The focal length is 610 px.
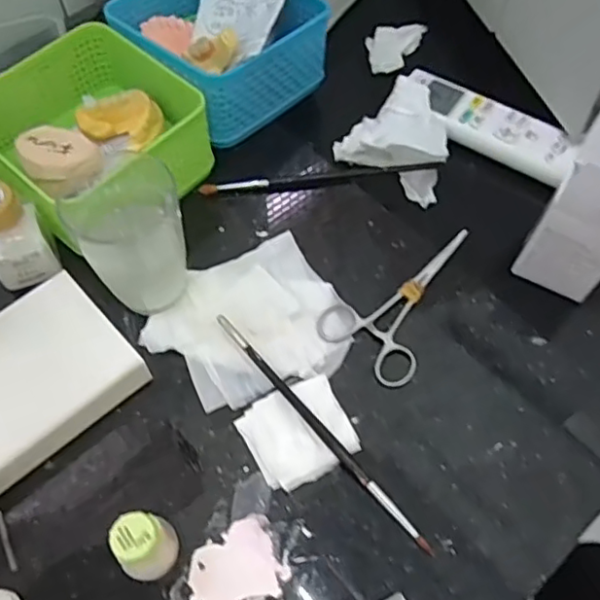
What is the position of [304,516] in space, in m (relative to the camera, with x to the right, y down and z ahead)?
(0.003, 0.126, 0.347)

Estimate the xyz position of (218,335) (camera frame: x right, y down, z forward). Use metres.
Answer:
(-0.053, 0.024, 0.398)

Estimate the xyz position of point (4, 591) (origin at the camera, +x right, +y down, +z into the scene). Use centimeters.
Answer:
(-15.9, 15.7, 31.6)

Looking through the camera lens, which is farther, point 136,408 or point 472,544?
point 136,408

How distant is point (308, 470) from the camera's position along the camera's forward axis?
355mm

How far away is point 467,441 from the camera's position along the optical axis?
37.1cm

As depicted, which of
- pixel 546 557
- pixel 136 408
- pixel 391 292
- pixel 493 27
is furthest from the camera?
pixel 493 27

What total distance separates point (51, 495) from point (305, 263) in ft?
0.725

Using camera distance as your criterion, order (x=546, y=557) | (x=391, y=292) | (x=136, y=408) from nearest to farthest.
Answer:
(x=546, y=557) < (x=136, y=408) < (x=391, y=292)

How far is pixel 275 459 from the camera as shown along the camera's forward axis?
1.172 ft

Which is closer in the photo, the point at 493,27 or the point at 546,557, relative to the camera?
the point at 546,557

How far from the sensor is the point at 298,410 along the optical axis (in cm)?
37.2

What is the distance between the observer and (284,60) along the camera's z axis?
47.6cm

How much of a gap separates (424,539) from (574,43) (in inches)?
14.21

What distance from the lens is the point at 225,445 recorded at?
367mm

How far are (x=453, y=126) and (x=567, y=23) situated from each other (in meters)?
0.100

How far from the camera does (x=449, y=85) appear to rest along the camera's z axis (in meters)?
0.525

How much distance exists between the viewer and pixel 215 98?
44.5 cm

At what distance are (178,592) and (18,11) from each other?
514 millimetres

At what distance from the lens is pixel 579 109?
470 millimetres

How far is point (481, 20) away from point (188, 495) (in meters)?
0.459

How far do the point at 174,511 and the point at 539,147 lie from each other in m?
0.381

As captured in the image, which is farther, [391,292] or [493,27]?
[493,27]
